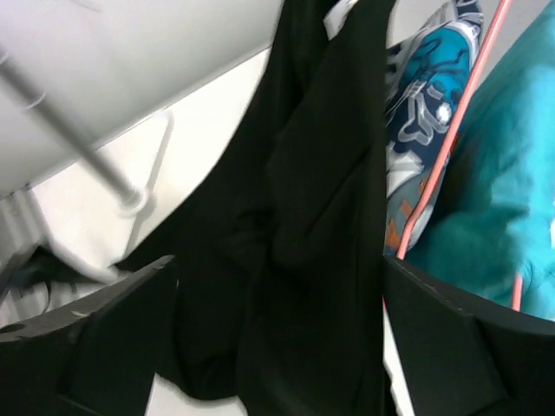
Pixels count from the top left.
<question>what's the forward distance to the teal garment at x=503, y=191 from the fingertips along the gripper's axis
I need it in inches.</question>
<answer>3.1 in</answer>
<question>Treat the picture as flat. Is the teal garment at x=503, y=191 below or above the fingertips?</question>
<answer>above</answer>
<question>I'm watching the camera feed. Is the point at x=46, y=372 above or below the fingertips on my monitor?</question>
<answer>below</answer>
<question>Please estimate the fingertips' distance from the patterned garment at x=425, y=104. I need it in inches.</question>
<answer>6.5 in</answer>
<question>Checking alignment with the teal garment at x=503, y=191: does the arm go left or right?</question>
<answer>right</answer>
